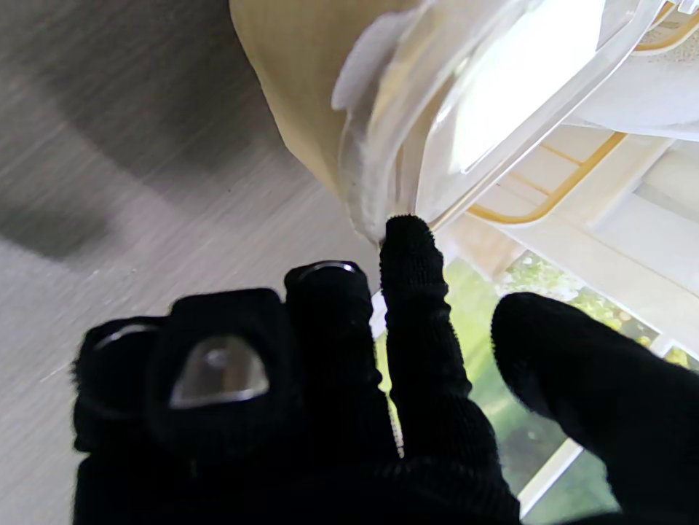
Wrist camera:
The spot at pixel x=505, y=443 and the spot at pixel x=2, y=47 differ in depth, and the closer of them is the spot at pixel x=2, y=47.
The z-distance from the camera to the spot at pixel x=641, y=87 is 48.4 cm.
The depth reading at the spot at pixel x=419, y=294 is 9.8 cm.
